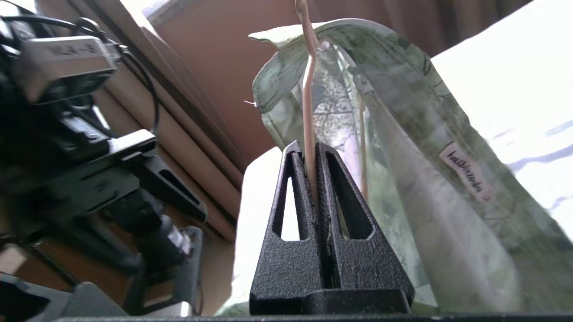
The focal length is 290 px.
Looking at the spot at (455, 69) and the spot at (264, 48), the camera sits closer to the spot at (455, 69).
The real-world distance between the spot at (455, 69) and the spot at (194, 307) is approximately 29.8 inches.
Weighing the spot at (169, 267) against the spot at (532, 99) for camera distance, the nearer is the spot at (532, 99).
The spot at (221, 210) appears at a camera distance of 63.3 inches.
